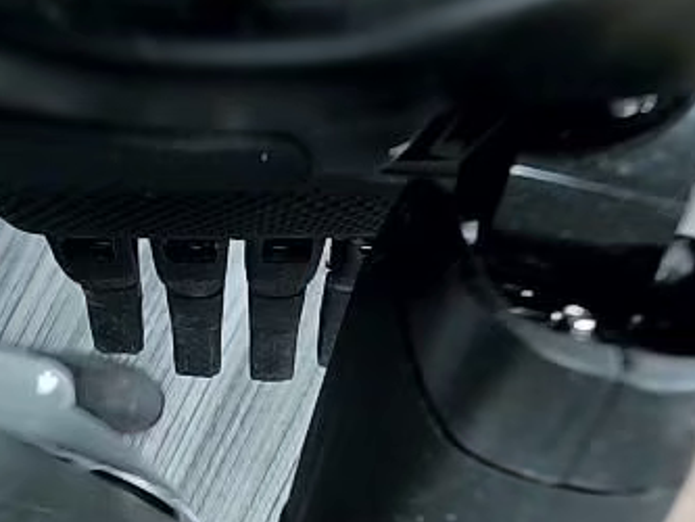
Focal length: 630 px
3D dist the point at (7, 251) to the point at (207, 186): 54.1 centimeters
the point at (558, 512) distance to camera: 6.0 centimeters
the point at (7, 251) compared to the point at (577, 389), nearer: the point at (577, 389)
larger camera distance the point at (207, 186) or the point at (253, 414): the point at (253, 414)
